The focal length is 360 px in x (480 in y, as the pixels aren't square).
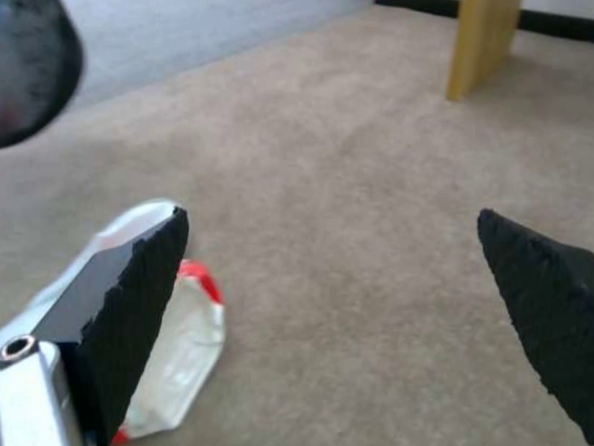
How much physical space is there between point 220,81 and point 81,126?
298 mm

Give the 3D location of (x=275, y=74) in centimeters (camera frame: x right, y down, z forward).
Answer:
(-5.2, -26.9, 87.2)

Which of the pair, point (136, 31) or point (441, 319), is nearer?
point (441, 319)

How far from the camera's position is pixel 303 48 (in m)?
1.030

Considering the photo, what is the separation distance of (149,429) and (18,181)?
446 mm

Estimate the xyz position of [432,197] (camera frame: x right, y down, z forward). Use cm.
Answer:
(19.0, -2.7, 50.2)

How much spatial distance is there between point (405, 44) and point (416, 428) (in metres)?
0.944

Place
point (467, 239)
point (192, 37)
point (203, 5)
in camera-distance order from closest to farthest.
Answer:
point (467, 239) < point (192, 37) < point (203, 5)

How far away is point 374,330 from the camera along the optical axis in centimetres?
34.9

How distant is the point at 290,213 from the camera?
0.490m

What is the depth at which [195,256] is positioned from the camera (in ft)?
1.421

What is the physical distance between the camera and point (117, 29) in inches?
47.44

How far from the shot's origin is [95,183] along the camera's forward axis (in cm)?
55.0

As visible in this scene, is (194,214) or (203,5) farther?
(203,5)

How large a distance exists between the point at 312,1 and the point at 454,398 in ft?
4.843

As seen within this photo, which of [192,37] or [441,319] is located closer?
[441,319]

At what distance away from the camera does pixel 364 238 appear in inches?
17.53

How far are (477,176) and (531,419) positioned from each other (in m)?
0.320

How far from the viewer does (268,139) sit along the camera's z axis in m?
0.638

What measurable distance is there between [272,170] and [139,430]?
0.350 meters

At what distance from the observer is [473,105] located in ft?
2.389

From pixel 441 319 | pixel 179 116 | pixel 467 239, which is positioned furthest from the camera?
pixel 179 116

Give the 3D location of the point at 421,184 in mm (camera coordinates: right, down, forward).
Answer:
(185, -42, 527)
